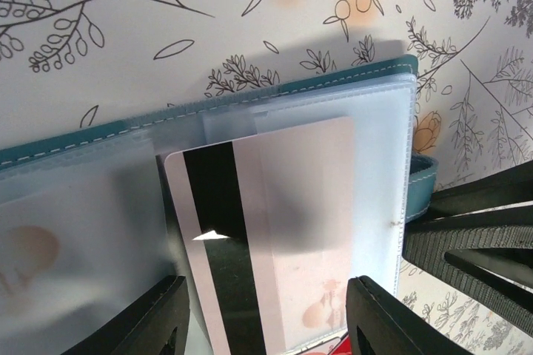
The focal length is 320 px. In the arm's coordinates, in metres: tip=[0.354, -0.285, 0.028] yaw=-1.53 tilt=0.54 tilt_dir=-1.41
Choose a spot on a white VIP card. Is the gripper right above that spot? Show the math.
White VIP card: at (262, 185)
Going straight down, the gripper lands at: (258, 280)
Error right in the image ≈ 0.002 m
Error up in the image ≈ 0.032 m
Image right, in the arm's axes = (cos(yaw), sin(yaw)) = (cos(-1.53), sin(-1.53)) = (0.041, -0.999)
Image up, in the arm's axes = (-sin(yaw), cos(yaw)) = (0.999, 0.041)
Move = error right * image right + error up * image up = 0.002 * (0.041, -0.999) + 0.032 * (0.999, 0.041) = (0.032, -0.001) m
New position = tip + move = (0.354, -0.285) + (0.032, -0.001) = (0.386, -0.286) m
Length of the move = sqrt(0.032^2 + (-0.001)^2) = 0.032 m
Lined up (within 0.02 m)? 0.032 >= 0.02, so no
